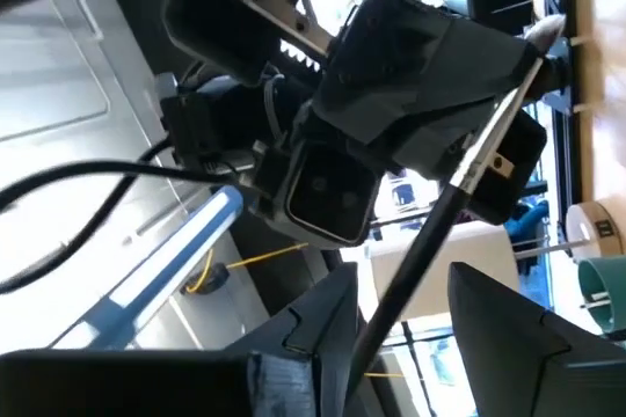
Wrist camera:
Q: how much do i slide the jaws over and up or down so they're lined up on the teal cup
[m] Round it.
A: right: 0.27 meters, down: 0.15 meters
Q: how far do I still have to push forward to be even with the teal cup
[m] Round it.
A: 0.26 meters
